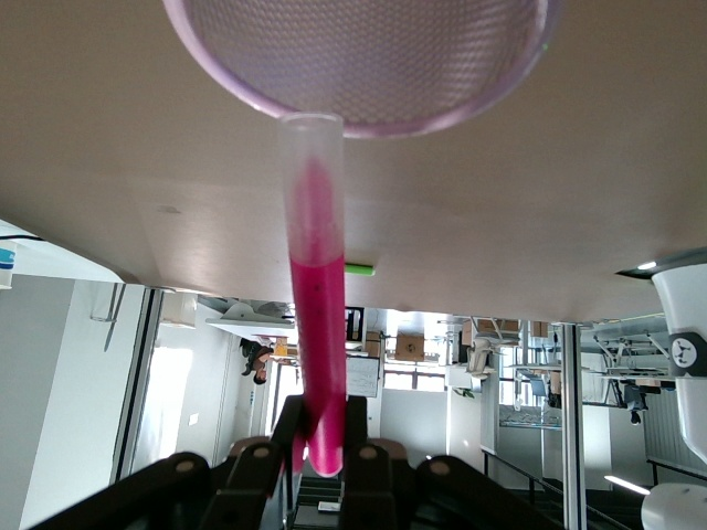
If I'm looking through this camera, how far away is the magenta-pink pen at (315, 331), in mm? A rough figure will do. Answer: 125mm
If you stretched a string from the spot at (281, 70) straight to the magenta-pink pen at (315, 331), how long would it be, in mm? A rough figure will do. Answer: 97mm
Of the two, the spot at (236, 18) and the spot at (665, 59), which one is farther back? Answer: the spot at (665, 59)
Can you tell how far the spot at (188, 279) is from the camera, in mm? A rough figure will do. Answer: 983mm
